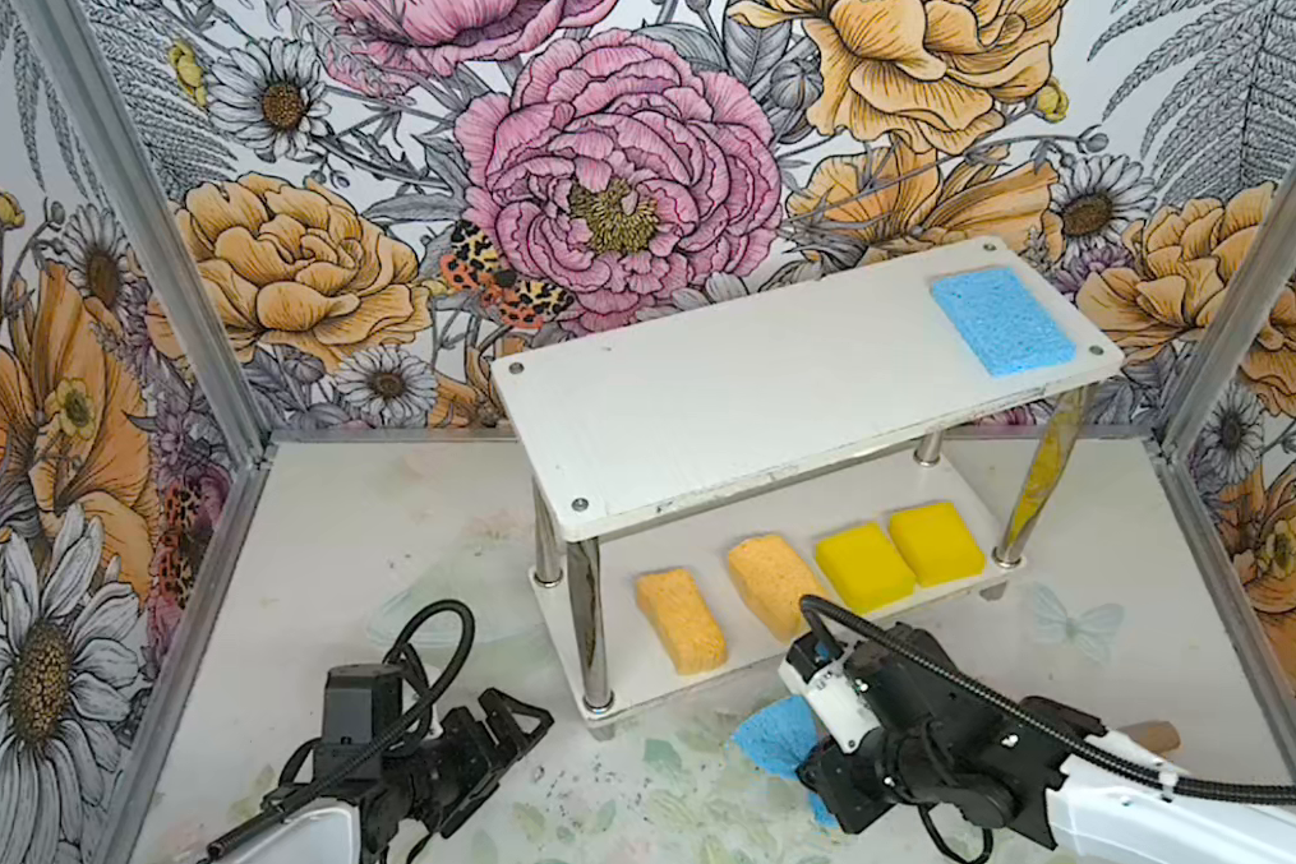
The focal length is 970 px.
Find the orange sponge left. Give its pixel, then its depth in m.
(672, 599), 0.965 m
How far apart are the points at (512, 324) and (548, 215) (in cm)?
15.9
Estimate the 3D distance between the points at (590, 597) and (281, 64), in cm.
61.0
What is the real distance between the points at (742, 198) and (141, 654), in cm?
80.5
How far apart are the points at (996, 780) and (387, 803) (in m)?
0.420
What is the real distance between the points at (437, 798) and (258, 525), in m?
0.524
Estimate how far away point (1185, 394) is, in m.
1.224
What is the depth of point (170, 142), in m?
0.986
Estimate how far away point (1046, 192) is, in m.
1.036
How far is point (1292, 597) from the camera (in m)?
1.060
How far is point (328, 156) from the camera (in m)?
0.999
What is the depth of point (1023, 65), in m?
0.939
